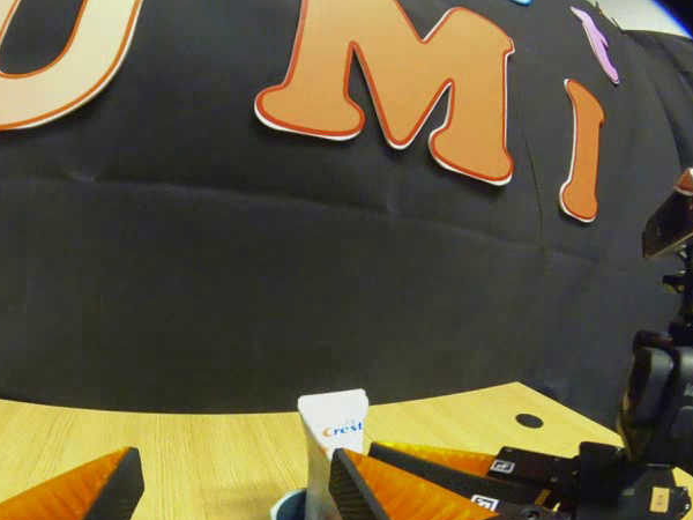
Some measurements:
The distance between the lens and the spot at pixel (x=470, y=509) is 3.6 in.
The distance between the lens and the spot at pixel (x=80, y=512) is 2.4 in.
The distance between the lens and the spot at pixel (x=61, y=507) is 2.4 in.
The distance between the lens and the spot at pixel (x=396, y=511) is 3.6 in.
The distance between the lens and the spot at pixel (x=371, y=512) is 3.6 in.
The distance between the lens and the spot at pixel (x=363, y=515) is 3.8 in.
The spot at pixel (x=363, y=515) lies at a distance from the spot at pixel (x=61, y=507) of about 3.9 in.
